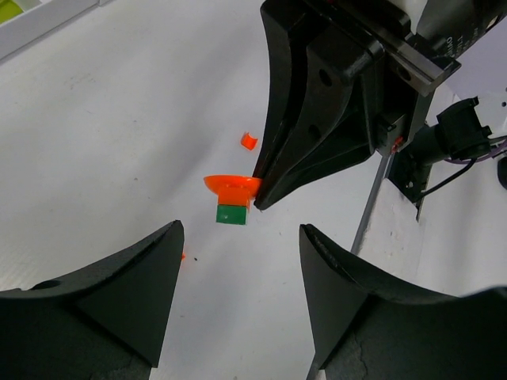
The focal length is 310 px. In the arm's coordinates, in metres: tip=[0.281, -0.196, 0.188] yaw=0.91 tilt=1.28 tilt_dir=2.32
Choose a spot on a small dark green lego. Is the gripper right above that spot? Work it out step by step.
Small dark green lego: pixel (227, 214)
Going straight down, the gripper lands at: (156, 266)
Offset right in the image ≈ -0.001 m
Offset up in the image ≈ 0.011 m
Image right, in the arm's axes = (cos(yaw), sin(yaw)) = (cos(0.91), sin(0.91)) = (0.614, 0.790)
Image up, in the arm's axes = (-sin(yaw), cos(yaw)) = (-0.790, 0.614)
Move = offset right * image right + offset up * image up = -0.001 * (0.614, 0.790) + 0.011 * (-0.790, 0.614) = (-0.009, 0.006) m
Target = tip + move = (0.281, -0.196) + (-0.009, 0.006) = (0.272, -0.190) m
Length of the move = sqrt((-0.009)^2 + 0.006^2) = 0.011 m
Lined up (within 0.02 m)? 0.011 < 0.02, so yes
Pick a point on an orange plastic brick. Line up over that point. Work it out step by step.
Orange plastic brick: pixel (249, 142)
Going straight down, the gripper lands at: (156, 266)
Offset right in the image ≈ 0.095 m
Offset up in the image ≈ 0.161 m
Image right, in the arm's axes = (cos(yaw), sin(yaw)) = (cos(0.91), sin(0.91)) = (0.614, 0.790)
Image up, in the arm's axes = (-sin(yaw), cos(yaw)) = (-0.790, 0.614)
Move = offset right * image right + offset up * image up = 0.095 * (0.614, 0.790) + 0.161 * (-0.790, 0.614) = (-0.069, 0.174) m
Target = tip + move = (0.281, -0.196) + (-0.069, 0.174) = (0.212, -0.022) m
Length of the move = sqrt((-0.069)^2 + 0.174^2) = 0.187 m
Already lined up (within 0.02 m)? 0.187 >= 0.02, so no
